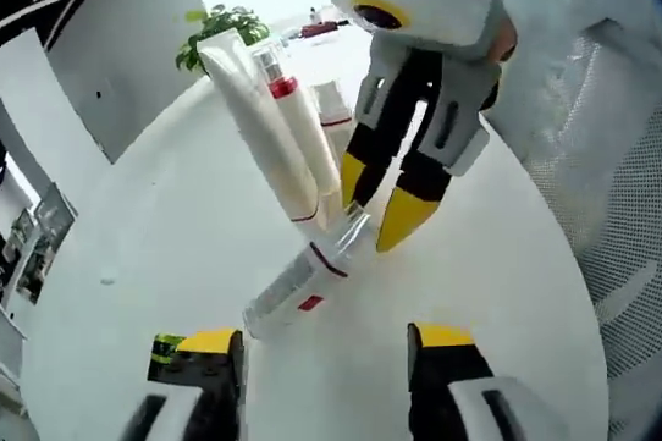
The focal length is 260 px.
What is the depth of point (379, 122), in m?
0.153
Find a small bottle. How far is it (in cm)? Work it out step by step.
Location: (302, 287)
Edges: (294, 260), (329, 294)
Size in the image = √((329 - 294)² + (294 - 260)²) = 49 px
True size ≈ 3.3 cm
Depth = focal length × true size / size in the image = 260 × 3.3 / 49 = 17.5 cm
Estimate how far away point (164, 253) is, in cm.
30.3
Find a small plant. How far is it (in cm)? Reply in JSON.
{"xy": [222, 18], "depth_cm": 73.0}
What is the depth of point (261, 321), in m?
0.168
